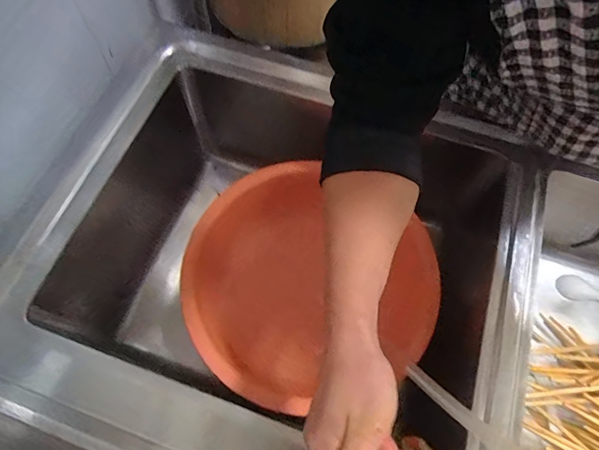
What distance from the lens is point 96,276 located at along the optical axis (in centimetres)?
60.2

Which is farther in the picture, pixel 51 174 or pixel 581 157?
pixel 51 174

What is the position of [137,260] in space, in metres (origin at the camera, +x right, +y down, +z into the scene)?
(-0.285, 0.062, 0.701)

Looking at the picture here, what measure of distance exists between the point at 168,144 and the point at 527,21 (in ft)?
1.755

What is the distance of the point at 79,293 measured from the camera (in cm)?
57.6

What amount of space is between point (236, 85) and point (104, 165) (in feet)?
1.092

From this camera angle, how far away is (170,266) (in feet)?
2.390

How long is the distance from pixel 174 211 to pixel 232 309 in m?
0.243

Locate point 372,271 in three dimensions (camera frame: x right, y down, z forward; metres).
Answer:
(0.062, 0.039, 0.340)

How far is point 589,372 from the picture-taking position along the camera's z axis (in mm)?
583

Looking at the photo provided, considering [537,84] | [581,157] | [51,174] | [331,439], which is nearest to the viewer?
[331,439]

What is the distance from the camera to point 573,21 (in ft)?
0.773

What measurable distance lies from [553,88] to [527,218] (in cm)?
22.8

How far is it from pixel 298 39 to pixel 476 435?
69.3cm

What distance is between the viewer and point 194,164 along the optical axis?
74.7 cm

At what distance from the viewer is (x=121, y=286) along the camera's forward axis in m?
0.683

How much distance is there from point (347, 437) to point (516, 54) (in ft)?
0.952

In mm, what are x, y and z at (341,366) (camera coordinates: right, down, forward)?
(31, 103, 291)

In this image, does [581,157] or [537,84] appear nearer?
[537,84]

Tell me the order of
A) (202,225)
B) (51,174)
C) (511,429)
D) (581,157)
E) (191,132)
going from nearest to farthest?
1. (511,429)
2. (581,157)
3. (51,174)
4. (202,225)
5. (191,132)

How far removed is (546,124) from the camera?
1.445 ft

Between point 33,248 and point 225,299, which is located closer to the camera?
point 33,248

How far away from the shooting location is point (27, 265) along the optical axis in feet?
1.554
